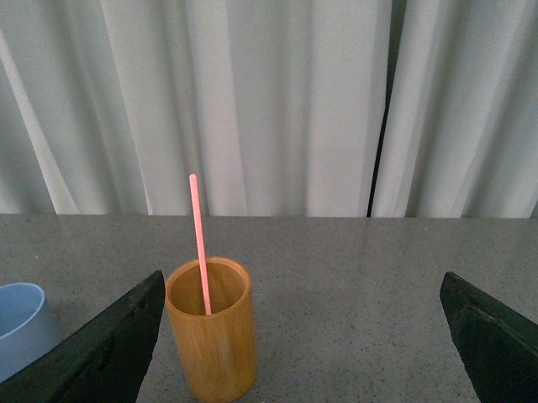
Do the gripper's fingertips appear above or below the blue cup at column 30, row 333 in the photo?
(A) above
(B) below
(A)
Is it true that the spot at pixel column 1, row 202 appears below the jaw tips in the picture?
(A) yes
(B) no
(B)
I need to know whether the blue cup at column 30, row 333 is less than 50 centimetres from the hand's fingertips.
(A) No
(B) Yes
(B)
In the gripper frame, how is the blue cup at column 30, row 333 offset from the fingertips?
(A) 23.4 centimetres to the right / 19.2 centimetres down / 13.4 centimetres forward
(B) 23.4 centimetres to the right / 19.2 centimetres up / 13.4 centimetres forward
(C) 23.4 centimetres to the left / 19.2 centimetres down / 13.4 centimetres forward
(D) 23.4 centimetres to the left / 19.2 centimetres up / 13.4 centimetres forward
(C)
